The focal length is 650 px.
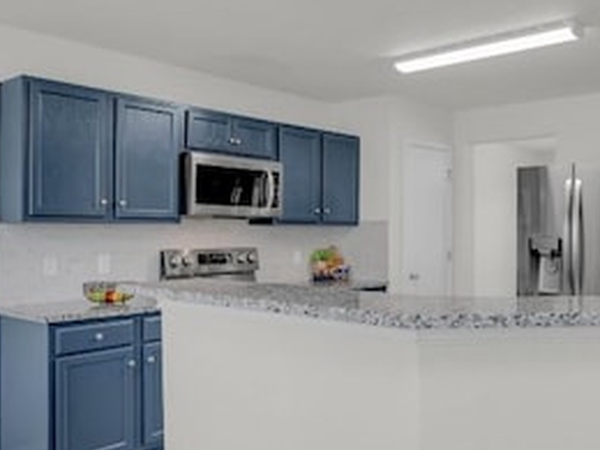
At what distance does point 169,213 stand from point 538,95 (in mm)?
3110

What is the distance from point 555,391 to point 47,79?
3.26 m

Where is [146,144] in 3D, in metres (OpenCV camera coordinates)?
(-0.89, -0.49, 4.21)

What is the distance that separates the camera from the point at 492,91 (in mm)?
5086

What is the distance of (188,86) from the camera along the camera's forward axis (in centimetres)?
475

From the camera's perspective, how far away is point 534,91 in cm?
504

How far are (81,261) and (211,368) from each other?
2.32 m

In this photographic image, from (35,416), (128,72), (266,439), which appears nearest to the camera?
(266,439)

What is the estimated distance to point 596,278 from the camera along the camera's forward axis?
13.2ft

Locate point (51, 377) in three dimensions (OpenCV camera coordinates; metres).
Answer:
(-1.18, 0.75, 3.48)

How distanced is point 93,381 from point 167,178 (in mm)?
1324

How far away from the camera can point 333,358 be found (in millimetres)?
1729

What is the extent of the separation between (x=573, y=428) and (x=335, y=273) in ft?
12.8

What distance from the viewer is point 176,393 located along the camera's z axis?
7.65 feet

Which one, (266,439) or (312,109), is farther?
(312,109)

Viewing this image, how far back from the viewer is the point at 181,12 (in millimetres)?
3555

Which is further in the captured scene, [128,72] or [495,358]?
[128,72]

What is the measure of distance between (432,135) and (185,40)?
2539 millimetres

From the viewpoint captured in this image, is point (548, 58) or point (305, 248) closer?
point (548, 58)

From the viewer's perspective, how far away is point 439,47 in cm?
389

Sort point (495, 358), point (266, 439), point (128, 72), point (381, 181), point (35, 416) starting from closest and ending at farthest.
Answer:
1. point (495, 358)
2. point (266, 439)
3. point (35, 416)
4. point (128, 72)
5. point (381, 181)

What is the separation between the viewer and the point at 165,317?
7.83 ft

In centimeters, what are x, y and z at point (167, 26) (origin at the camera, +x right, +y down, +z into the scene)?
(-70, -110, 381)
